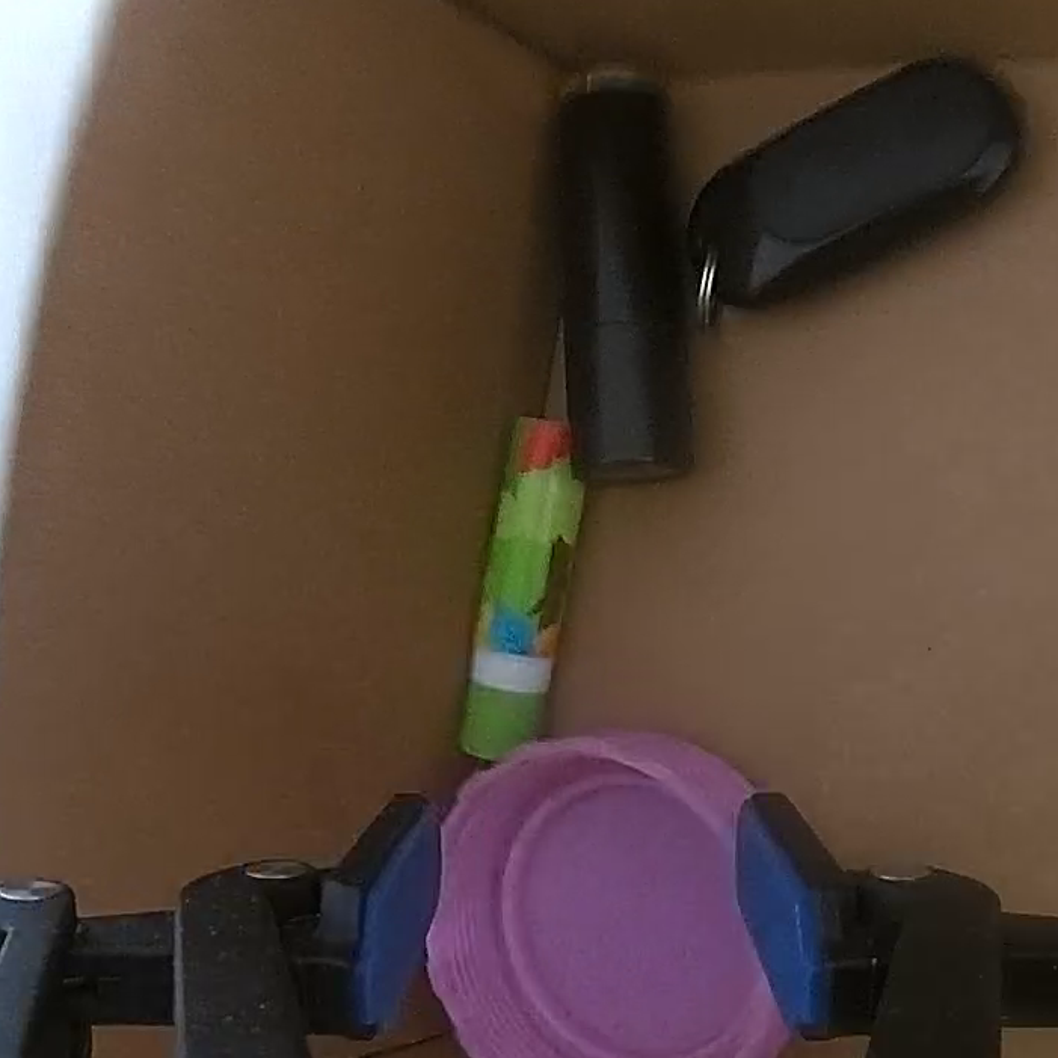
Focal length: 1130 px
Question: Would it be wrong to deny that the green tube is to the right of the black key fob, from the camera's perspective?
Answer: no

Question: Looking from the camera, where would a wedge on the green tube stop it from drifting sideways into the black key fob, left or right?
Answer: right

